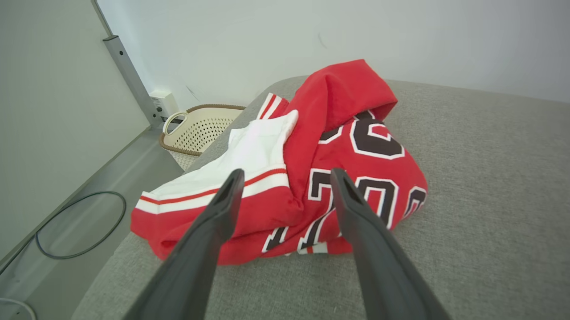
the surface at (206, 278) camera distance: 7cm.
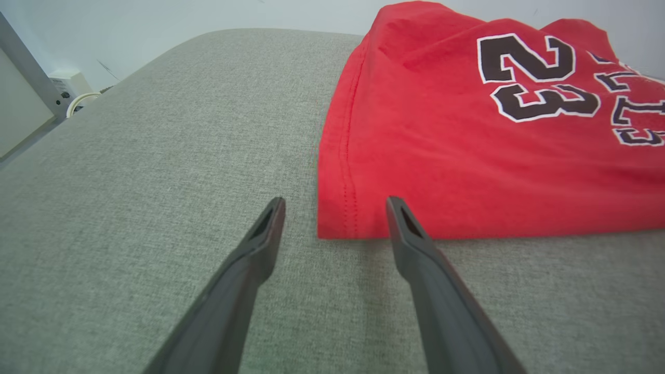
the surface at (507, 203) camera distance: 13cm.
